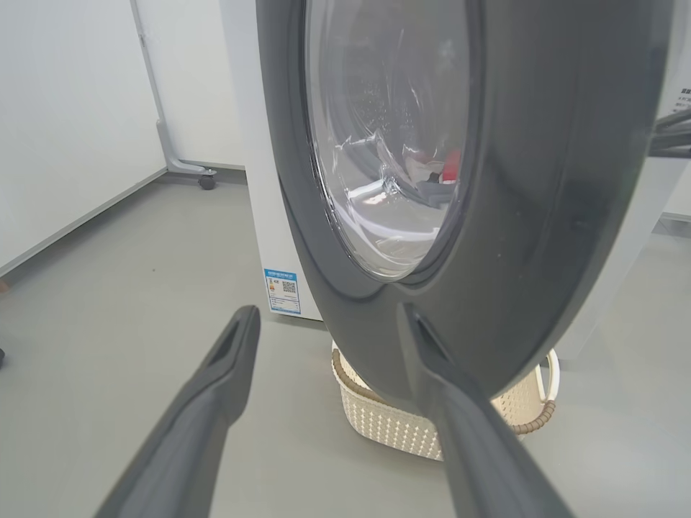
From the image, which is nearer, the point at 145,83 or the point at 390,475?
the point at 390,475

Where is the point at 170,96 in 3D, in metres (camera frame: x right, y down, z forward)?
(-0.586, -0.549, 1.160)

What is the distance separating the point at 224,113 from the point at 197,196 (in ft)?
0.980

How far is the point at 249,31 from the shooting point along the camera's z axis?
1.419 ft

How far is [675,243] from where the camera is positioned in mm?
1054

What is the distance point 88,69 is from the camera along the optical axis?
912 millimetres

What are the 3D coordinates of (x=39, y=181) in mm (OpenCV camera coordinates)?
(-773, -198, 831)

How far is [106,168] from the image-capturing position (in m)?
1.021

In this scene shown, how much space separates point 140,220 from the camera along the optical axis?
1087 millimetres

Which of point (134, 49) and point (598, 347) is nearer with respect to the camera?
point (598, 347)

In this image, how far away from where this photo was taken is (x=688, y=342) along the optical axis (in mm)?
729

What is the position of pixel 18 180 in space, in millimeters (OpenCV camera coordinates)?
(-783, -190, 779)

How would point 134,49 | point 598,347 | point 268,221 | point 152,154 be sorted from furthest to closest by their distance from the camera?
point 152,154, point 134,49, point 598,347, point 268,221

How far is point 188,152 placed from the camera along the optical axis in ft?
4.187

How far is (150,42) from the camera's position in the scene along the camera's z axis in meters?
1.067

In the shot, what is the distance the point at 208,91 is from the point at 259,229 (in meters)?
0.768

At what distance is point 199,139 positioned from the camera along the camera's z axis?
4.053 ft

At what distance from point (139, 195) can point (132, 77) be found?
390 millimetres

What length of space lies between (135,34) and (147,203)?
20.48 inches

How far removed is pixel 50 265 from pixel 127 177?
14.63 inches

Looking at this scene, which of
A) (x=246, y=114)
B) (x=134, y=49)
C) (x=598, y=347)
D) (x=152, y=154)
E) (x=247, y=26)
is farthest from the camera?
(x=152, y=154)

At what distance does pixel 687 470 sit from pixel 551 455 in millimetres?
201

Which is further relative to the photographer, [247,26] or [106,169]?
[106,169]
